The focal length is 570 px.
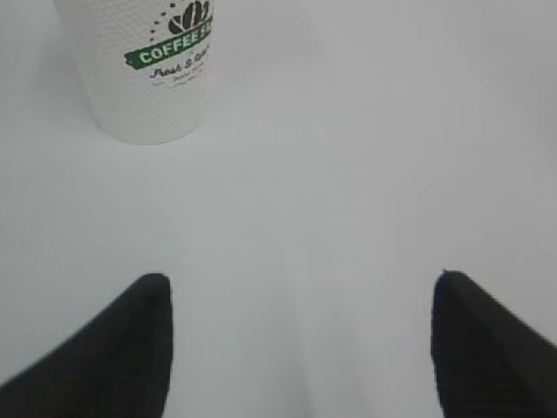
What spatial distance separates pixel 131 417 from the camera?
98 millimetres

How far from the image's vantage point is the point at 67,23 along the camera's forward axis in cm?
24.2

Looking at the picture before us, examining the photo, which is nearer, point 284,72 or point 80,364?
point 80,364

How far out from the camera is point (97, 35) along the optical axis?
23.8cm

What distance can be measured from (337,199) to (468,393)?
0.181 metres

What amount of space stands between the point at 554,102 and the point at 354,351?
0.216m

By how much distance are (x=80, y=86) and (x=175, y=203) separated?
10.8 centimetres

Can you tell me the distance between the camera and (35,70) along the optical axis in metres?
0.332

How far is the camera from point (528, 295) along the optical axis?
24.5cm

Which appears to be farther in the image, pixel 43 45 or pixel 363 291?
pixel 43 45

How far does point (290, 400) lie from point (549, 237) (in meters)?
0.146

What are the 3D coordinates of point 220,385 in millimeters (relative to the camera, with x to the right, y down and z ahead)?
(-21, 63, 212)

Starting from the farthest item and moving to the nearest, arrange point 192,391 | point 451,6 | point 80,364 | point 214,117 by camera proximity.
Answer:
point 451,6 → point 214,117 → point 192,391 → point 80,364

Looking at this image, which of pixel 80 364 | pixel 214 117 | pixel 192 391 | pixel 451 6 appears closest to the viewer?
pixel 80 364

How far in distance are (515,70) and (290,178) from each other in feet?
0.601

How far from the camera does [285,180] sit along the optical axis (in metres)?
0.284

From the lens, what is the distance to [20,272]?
239 mm

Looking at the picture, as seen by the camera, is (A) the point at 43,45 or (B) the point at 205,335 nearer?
(B) the point at 205,335

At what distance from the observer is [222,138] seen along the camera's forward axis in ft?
0.992

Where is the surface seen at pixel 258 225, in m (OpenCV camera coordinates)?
(-0.009, 0.007, 0.264)

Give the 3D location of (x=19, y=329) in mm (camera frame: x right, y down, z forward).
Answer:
(-97, 45, 222)

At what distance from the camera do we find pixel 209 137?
0.302 meters

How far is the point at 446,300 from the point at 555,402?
3.7 cm
